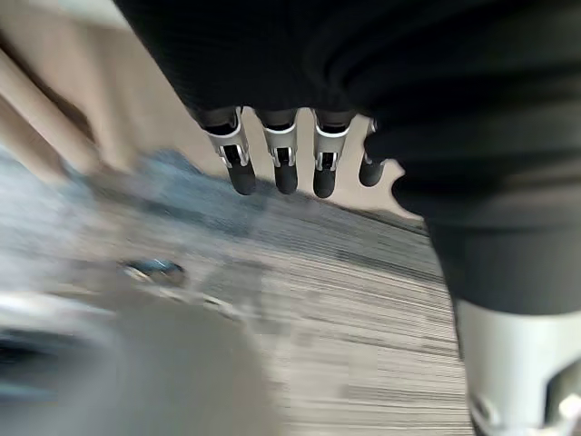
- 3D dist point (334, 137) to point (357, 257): 529 mm
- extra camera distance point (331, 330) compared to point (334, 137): 488 mm
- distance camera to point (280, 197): 577 mm
